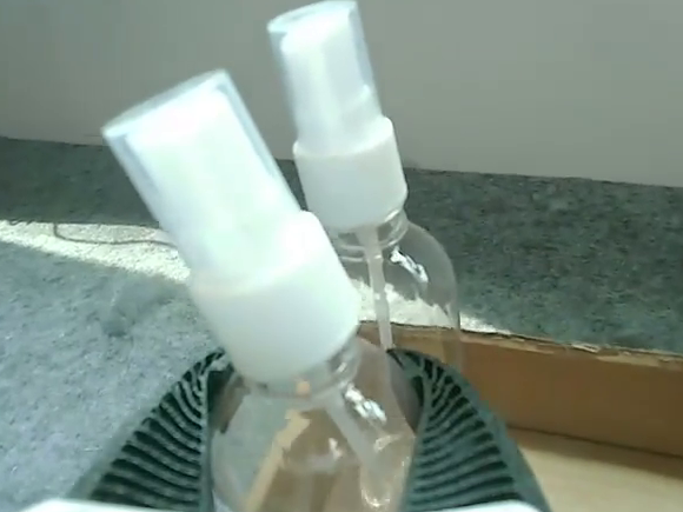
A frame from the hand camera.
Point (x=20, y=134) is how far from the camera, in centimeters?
50
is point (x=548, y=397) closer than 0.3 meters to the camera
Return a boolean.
True
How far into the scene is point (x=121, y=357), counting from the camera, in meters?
0.25
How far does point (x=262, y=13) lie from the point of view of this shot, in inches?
13
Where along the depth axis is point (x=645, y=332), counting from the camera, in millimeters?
215
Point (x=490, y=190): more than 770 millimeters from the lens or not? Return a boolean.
False
